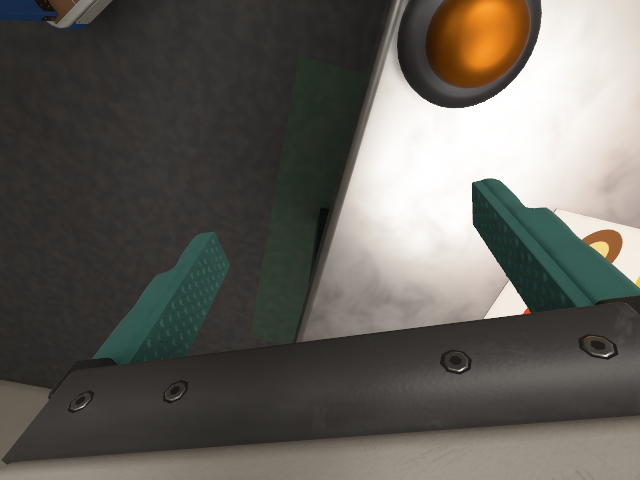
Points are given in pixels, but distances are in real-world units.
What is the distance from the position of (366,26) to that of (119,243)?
1291mm

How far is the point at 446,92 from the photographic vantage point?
0.307m

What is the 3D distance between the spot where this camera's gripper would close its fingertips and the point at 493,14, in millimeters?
217

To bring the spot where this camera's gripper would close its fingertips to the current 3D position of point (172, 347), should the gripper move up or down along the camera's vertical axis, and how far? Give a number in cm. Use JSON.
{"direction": "down", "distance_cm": 4.1}

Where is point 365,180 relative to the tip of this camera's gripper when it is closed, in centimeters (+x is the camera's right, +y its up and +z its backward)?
(4.2, 6.0, -23.0)

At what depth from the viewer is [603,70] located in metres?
0.314

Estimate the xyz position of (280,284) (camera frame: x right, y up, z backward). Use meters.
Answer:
(-0.179, -0.202, -1.567)

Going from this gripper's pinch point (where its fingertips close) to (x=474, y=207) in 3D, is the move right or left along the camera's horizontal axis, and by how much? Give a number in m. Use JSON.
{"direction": "right", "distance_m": 0.053}

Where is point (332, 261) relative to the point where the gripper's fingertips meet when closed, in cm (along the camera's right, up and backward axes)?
(0.7, -3.3, -28.9)

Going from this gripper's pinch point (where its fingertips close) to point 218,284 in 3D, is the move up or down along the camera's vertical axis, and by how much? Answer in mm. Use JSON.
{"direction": "down", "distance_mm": 25}

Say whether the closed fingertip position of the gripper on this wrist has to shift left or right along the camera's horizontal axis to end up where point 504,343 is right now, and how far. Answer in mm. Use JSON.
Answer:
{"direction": "right", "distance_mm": 22}

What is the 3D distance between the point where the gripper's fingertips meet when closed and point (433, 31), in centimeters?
21.2

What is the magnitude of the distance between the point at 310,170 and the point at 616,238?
3.242 feet

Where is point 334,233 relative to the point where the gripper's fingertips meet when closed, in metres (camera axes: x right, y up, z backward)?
(0.009, 0.002, -0.268)

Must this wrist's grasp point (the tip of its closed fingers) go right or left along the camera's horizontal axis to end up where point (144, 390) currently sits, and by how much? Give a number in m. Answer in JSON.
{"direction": "left", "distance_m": 0.042}

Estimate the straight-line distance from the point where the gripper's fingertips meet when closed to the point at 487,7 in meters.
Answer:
0.216

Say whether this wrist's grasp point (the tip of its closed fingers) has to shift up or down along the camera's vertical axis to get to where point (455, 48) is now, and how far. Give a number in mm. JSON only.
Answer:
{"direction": "up", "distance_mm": 140}

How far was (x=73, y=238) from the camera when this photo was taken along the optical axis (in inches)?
59.17

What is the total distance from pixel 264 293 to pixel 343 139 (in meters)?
0.791

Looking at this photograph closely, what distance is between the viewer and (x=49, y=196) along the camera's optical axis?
140.0cm
